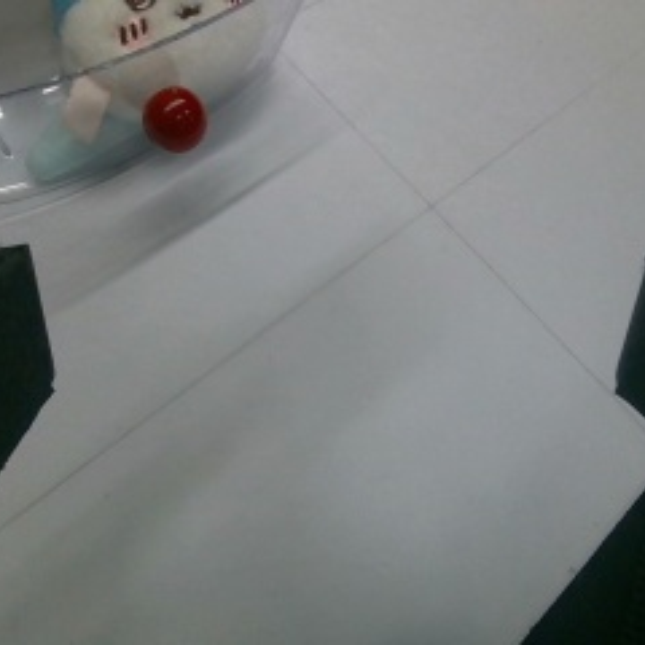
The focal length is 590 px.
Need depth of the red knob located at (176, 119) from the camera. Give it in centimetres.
15.2 cm.
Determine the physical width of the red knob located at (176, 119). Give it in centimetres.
1.6 cm.
